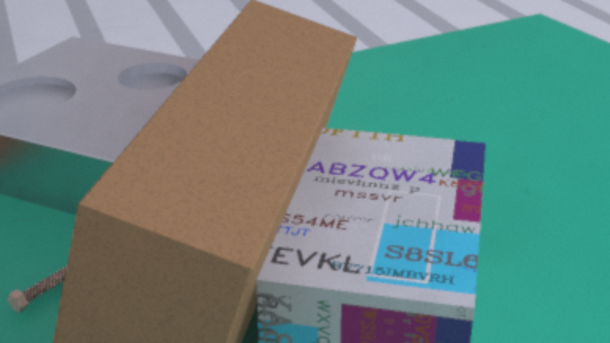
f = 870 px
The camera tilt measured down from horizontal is 29°.
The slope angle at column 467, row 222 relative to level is 0°.
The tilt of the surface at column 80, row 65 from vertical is 90°.
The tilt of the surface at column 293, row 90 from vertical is 73°.
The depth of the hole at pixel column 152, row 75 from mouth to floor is 0.005 metres.
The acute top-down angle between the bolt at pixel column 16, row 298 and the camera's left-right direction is 53°.
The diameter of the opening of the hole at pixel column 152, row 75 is 0.030 metres.
